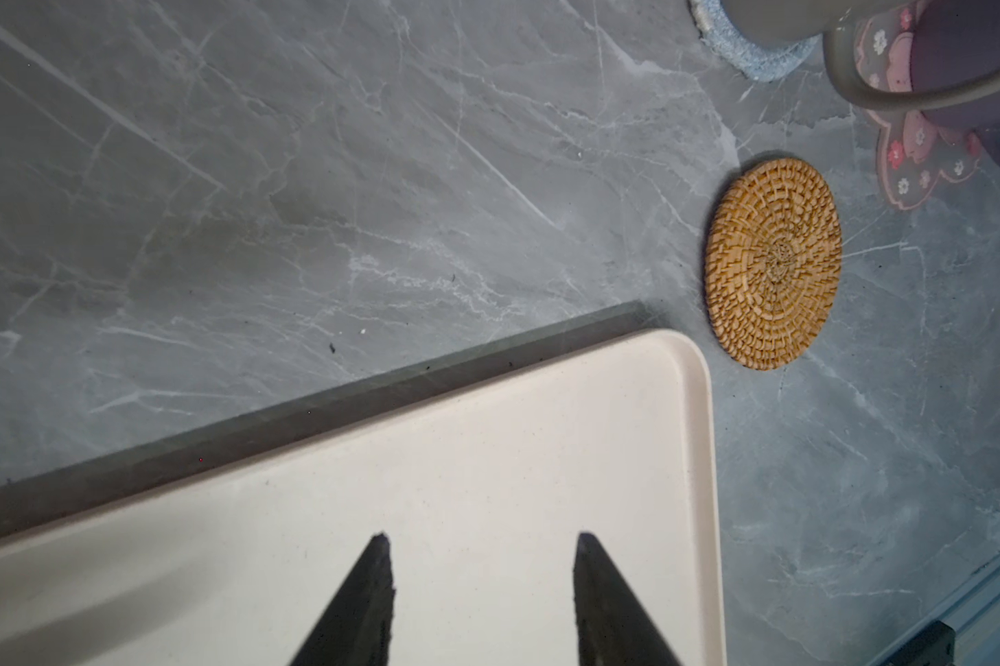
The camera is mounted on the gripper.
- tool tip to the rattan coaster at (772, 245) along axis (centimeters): 17.1
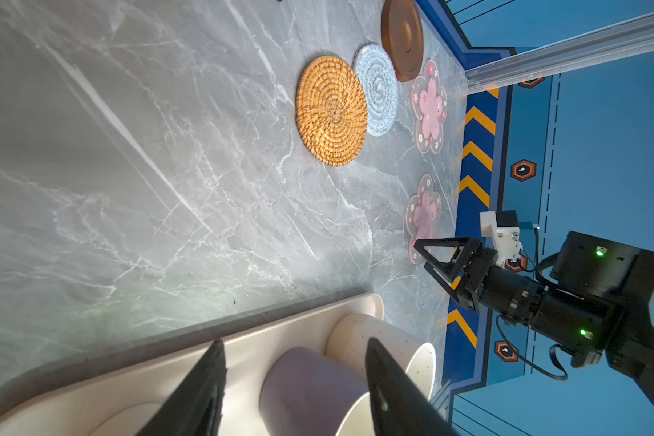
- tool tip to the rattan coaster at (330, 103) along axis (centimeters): 22.3
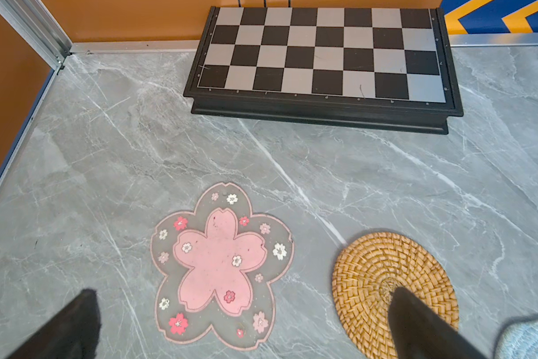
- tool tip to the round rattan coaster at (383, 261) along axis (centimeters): 14.3
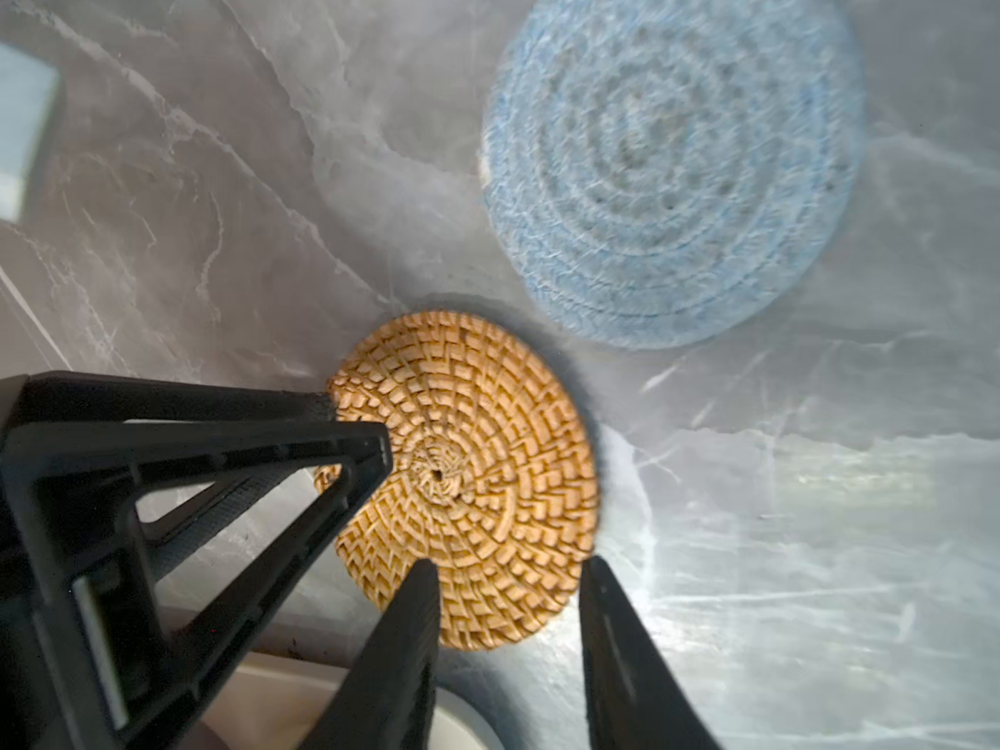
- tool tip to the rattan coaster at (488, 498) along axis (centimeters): 5.3
